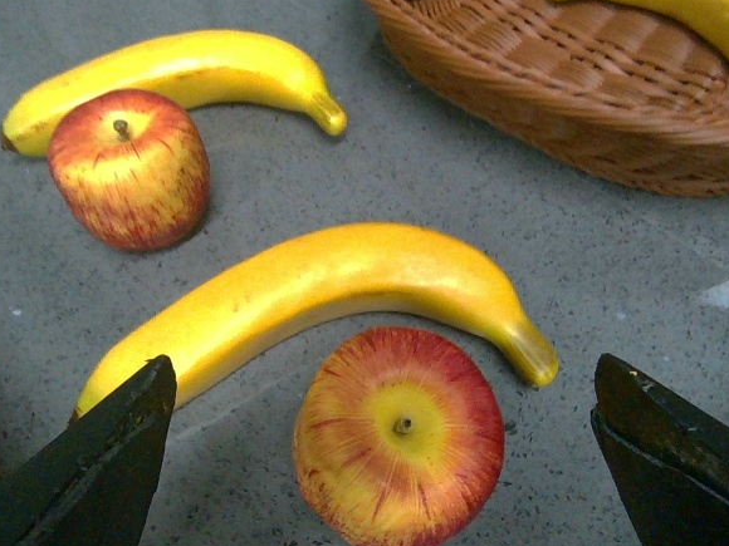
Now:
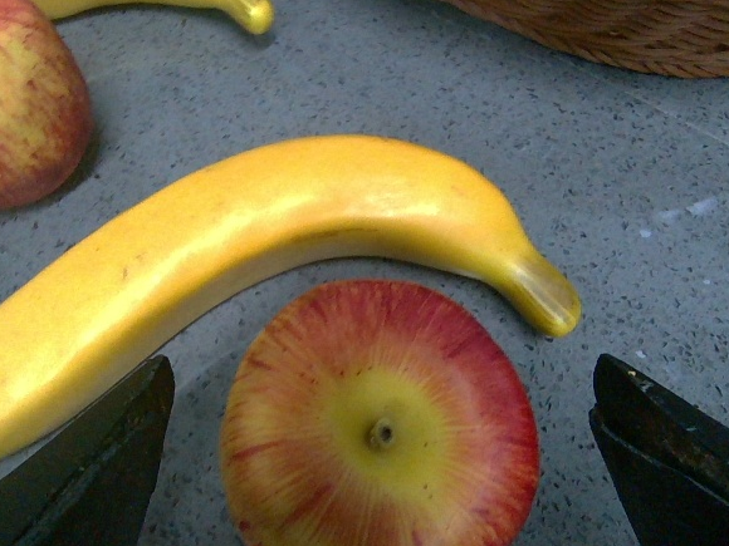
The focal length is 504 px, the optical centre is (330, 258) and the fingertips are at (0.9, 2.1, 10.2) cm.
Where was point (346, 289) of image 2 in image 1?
[389, 331]
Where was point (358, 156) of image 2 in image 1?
[403, 240]
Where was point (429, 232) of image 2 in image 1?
[449, 299]
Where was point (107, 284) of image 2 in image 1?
[224, 313]
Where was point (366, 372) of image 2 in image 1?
[398, 385]
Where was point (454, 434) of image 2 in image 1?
[449, 429]
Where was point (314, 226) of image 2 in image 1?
[367, 287]
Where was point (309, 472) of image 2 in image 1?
[358, 439]
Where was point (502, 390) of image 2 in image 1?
[483, 405]
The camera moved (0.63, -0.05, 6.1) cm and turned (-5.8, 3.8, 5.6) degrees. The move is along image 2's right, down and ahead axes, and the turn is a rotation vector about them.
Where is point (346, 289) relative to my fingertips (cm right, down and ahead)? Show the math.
In image 1: (389, 331)
Lens distortion: small, but the shift is too small to rely on once the turn is undone
Depth by eye ~ 10.3 cm
Right of the camera = (x - centre x) * depth / focal length = (346 - 330) * 10.3 / 504 = 0.3 cm
Down from the camera = (y - centre y) * depth / focal length = (289 - 258) * 10.3 / 504 = 0.6 cm
Offset = (right, down, depth) - fingertips = (0.3, 0.6, 10.3) - (0.9, 2.1, 10.2) = (-0.6, -1.5, 0.1) cm
Would closing now pinch that exact spot? maybe
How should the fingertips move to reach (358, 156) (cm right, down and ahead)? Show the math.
In image 1: (403, 240)
Lens distortion: small
Without the rotation = (403, 240) rotated by (5.8, -3.8, -5.6) degrees = (365, 183)
Parallax in y = 183 - 156 = 27 px
Pixels from centre = 183 - 258 = -75 px
Depth = (focal length * move down - pixels from centre * move ahead) / parallax = (504 * (-0.05) - (-75) * 6.1) / 27 = (-25.2 - (-457.5)) / 27 = 432.3 / 27 = 16.0 cm
Right of the camera = (x - centre x) * depth / focal length = (358 - 330) * 16.0 / 504 = 0.9 cm
Down from the camera = (y - centre y) * depth / focal length = (156 - 258) * 16.0 / 504 = -3.2 cm
Offset = (right, down, depth) - fingertips = (0.9, -3.2, 16.0) - (0.9, 2.1, 10.2) = (0.0, -5.3, 5.8) cm
Would closing now pinch that exact spot? no
